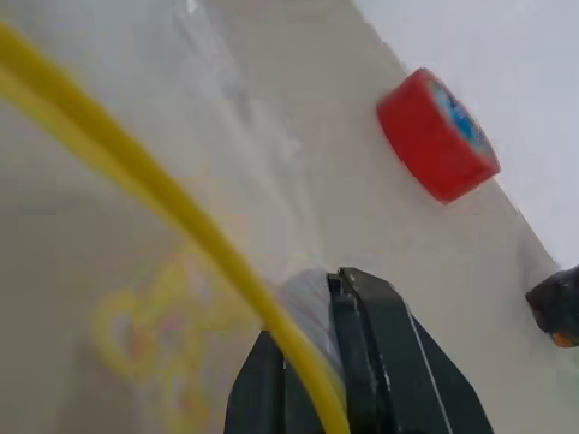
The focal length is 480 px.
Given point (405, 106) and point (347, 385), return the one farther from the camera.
point (405, 106)
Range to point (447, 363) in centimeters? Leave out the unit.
6.5
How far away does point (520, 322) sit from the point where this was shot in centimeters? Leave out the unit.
37.3
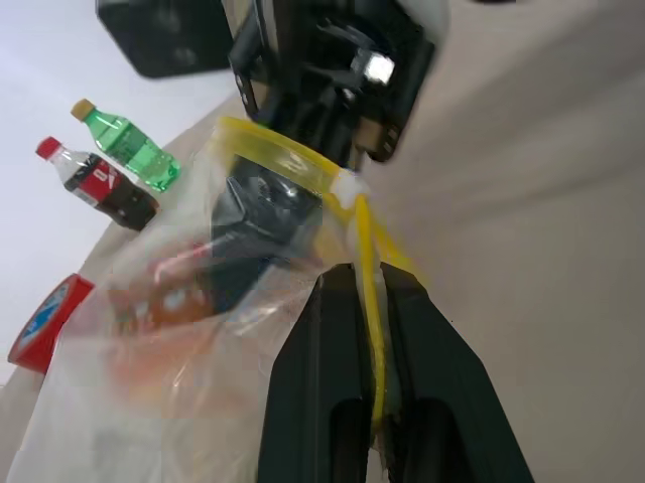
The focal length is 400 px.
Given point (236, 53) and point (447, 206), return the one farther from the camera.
point (447, 206)
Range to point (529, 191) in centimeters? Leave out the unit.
16.3
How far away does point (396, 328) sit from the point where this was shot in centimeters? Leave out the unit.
7.0
